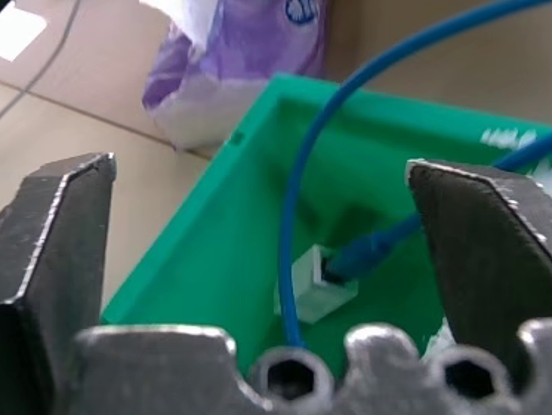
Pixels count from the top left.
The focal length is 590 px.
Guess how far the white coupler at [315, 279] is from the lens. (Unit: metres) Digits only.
0.232
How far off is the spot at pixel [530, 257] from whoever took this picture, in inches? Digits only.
2.8
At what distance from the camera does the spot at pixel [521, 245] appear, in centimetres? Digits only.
7.2
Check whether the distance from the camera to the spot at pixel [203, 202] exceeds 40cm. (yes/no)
No.
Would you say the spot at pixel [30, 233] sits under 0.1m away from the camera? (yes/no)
Yes.
